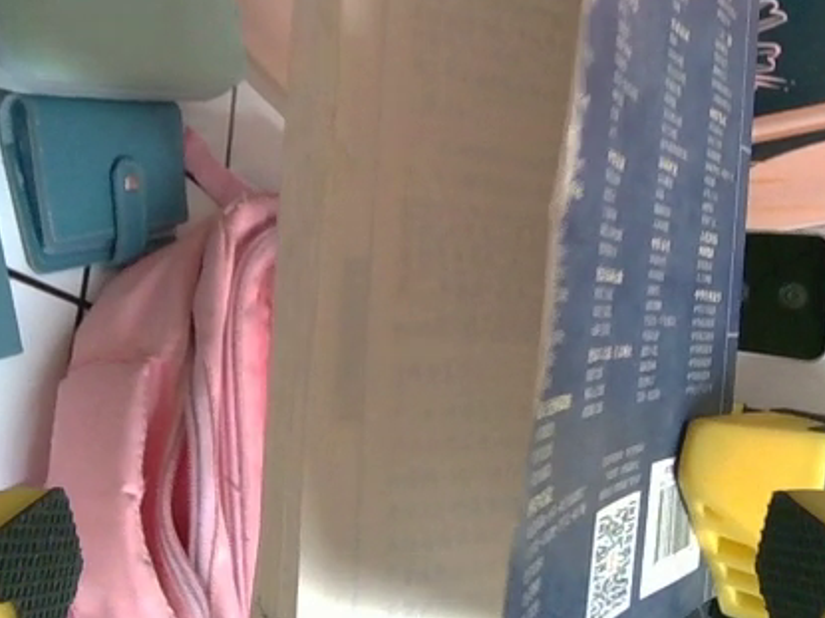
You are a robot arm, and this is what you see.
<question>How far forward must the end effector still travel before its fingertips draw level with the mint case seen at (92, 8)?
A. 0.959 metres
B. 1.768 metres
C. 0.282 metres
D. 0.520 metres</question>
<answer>C. 0.282 metres</answer>
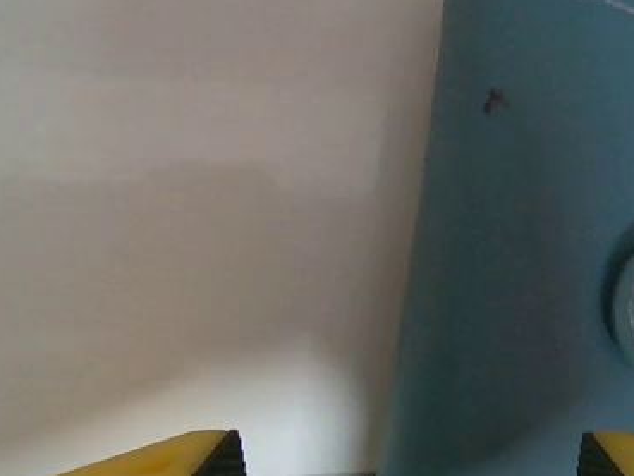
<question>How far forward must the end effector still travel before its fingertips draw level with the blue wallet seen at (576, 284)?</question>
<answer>0.024 metres</answer>
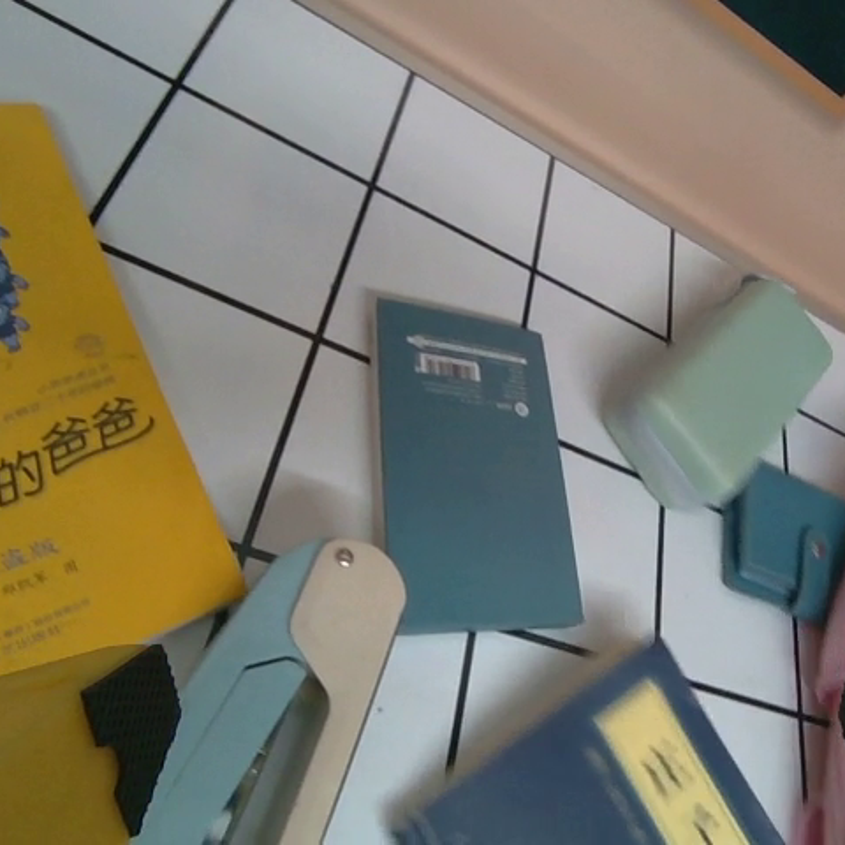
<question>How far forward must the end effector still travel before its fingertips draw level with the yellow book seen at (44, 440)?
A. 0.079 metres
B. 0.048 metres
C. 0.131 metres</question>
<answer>C. 0.131 metres</answer>
